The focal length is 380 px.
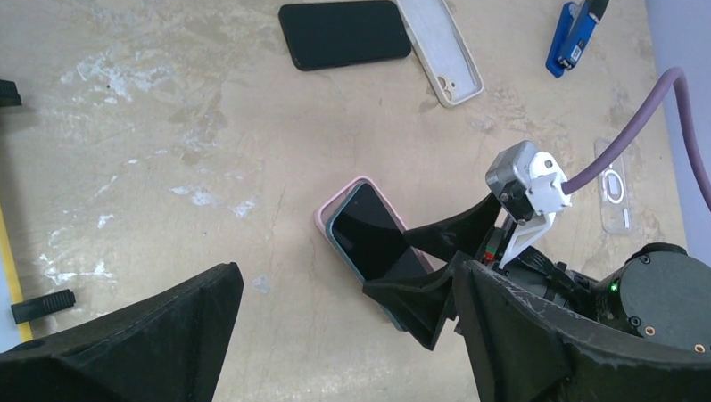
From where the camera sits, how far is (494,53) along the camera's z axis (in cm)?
52.5

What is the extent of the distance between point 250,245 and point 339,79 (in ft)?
0.65

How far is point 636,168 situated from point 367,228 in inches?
21.29

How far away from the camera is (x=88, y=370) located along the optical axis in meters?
0.07

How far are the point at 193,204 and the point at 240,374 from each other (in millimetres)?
151

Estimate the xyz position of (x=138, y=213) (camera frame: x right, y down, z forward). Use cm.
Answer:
(-17.5, 1.0, 31.4)

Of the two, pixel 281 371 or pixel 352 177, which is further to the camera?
pixel 352 177

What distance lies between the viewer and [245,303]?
13.33 inches

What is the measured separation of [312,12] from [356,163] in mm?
164

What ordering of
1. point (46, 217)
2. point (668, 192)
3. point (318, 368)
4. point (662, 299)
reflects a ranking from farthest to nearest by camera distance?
point (668, 192) > point (318, 368) > point (46, 217) > point (662, 299)

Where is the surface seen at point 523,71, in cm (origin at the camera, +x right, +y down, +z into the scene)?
(24.3, -18.7, 54.6)

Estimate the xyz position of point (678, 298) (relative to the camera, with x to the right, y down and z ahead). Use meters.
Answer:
(0.170, 0.051, 0.193)

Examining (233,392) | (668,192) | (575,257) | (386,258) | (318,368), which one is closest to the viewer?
(233,392)

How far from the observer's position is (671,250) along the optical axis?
0.21 m

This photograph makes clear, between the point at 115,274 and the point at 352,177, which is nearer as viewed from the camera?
the point at 115,274

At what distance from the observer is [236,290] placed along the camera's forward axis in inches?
5.65

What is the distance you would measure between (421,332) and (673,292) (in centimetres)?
17.3

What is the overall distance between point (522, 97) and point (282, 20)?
34.6 cm

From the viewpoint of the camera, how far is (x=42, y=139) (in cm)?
29.5

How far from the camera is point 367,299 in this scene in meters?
0.39

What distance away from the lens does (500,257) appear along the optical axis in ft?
0.85

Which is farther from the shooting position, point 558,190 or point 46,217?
point 46,217

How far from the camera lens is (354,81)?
420mm
